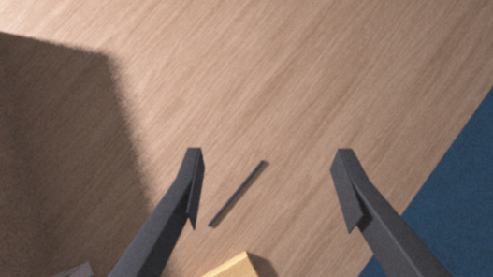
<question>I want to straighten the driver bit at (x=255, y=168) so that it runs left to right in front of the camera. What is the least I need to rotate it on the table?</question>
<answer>50°</answer>
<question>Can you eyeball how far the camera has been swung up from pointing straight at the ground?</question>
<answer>9°</answer>
